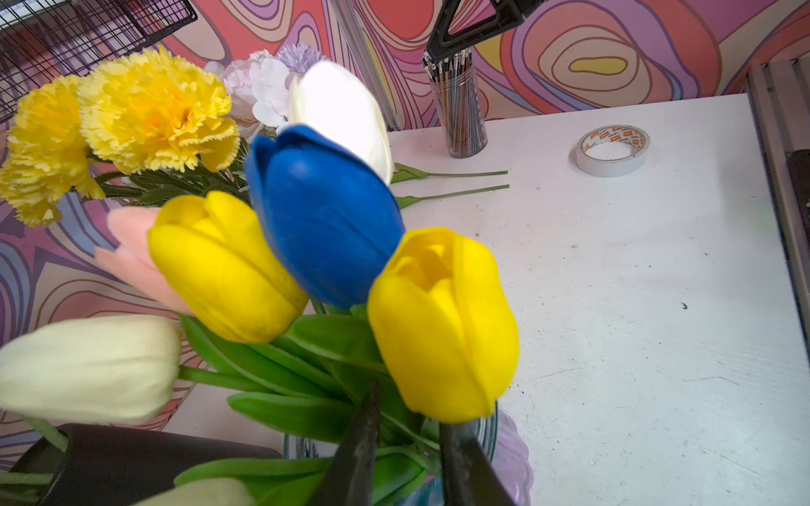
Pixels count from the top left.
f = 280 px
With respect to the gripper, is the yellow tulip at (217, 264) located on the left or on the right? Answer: left
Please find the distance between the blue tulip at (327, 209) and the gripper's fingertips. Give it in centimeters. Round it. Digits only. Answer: 7
